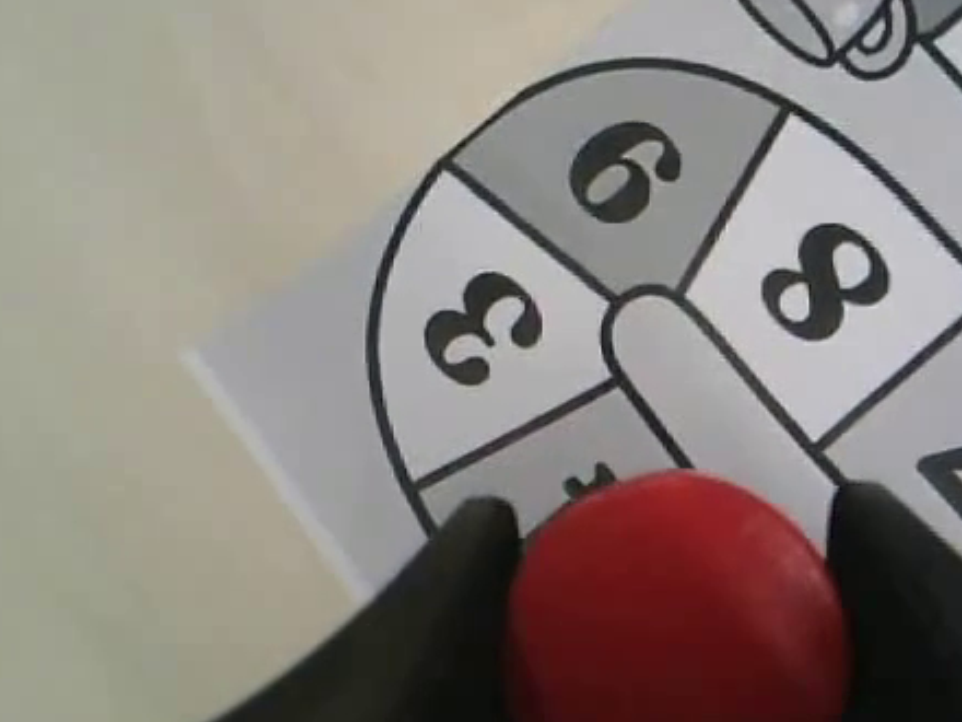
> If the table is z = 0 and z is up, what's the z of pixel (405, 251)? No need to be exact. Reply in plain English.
Relative to the table, the height of pixel (405, 251) is 0 mm.
